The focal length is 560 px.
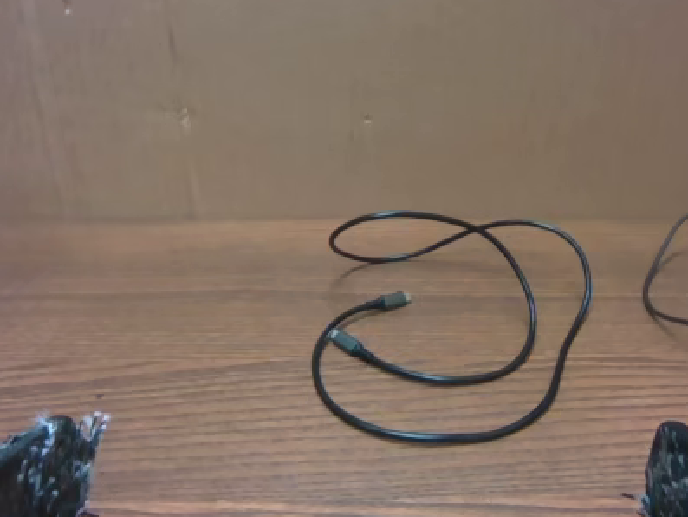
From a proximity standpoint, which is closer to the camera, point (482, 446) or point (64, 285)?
point (482, 446)

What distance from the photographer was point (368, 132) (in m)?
0.597

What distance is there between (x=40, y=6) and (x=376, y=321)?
448 millimetres

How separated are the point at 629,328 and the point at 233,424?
312 millimetres

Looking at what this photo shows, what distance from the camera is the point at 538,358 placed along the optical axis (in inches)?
16.05

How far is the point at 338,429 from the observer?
35.2 cm

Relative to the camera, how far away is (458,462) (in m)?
0.327

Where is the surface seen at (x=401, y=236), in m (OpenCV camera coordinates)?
(0.062, -0.023, 0.596)

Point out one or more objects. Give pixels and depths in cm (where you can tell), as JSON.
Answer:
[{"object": "looped cable", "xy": [586, 287]}, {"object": "brown wall", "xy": [345, 52], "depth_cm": 56.2}, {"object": "cables", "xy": [432, 434]}]

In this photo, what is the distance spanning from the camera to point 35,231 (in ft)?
2.040

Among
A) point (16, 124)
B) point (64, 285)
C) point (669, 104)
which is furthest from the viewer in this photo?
point (16, 124)

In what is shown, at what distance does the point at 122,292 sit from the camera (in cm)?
50.5

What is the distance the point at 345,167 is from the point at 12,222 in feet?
1.241

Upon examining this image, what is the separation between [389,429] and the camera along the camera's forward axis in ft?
1.138

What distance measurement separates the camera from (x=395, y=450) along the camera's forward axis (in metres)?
0.337

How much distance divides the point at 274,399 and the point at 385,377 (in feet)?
0.254

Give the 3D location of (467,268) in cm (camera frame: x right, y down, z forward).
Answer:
(11.8, 0.9, 53.1)

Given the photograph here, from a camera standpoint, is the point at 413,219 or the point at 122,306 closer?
the point at 122,306
